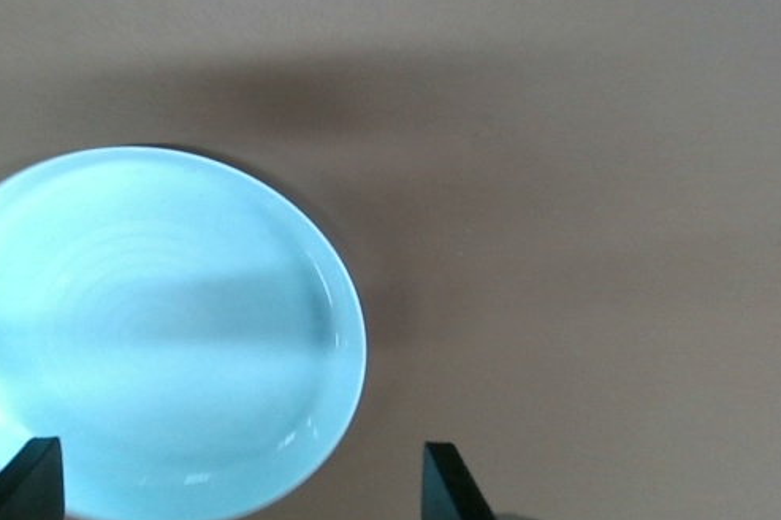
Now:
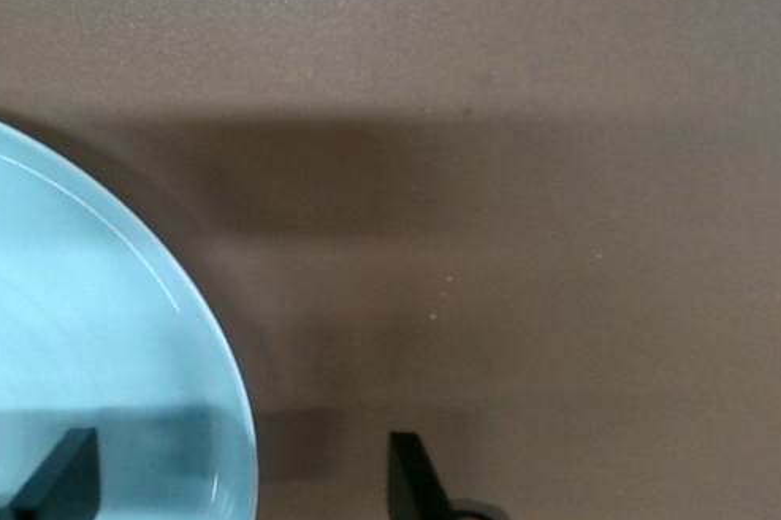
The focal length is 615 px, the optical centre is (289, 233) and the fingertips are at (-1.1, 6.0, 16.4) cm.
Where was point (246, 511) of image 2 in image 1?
[358, 354]
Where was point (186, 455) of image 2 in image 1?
[319, 329]
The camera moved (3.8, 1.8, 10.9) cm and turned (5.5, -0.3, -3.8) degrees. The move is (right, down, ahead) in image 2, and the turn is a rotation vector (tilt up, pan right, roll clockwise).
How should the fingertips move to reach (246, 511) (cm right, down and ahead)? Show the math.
In image 1: (358, 354)
Lens distortion: small
With the camera's turn undone = (358, 354) rotated by (-5.5, 0.3, 3.8) degrees = (353, 421)
Shift in x = 353 - 246 = 107 px
Pixels from centre = 353 - 289 = 64 px
Depth = (focal length * move right - pixels from centre * move ahead) / shift = (615 * 3.8 - 64 * 10.9) / 107 = (2337 - 697.6) / 107 = 1639.4 / 107 = 15.3 cm
Right of the camera = (x - centre x) * depth / focal length = (246 - 289) * 15.3 / 615 = -1.1 cm
Down from the camera = (y - centre y) * depth / focal length = (511 - 233) * 15.3 / 615 = 6.9 cm
Offset = (right, down, depth) - fingertips = (-1.1, 6.9, 15.3) - (-1.1, 6.0, 16.4) = (0.0, 0.9, -1.1) cm
Between the fingers? yes
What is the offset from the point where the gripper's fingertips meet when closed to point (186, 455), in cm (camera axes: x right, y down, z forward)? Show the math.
In image 1: (319, 329)
Lens distortion: small
With the camera's turn undone = (319, 329) rotated by (-5.5, 0.3, 3.8) degrees = (314, 393)
Shift in x = 314 - 186 = 128 px
Pixels from centre = 314 - 289 = 25 px
Depth = (focal length * move right - pixels from centre * move ahead) / shift = (615 * 3.8 - 25 * 10.9) / 128 = (2337 - 272.5) / 128 = 2064.5 / 128 = 16.1 cm
Right of the camera = (x - centre x) * depth / focal length = (186 - 289) * 16.1 / 615 = -2.7 cm
Down from the camera = (y - centre y) * depth / focal length = (455 - 233) * 16.1 / 615 = 5.8 cm
Offset = (right, down, depth) - fingertips = (-2.7, 5.8, 16.1) - (-1.1, 6.0, 16.4) = (-1.6, -0.2, -0.3) cm
Between the fingers? yes
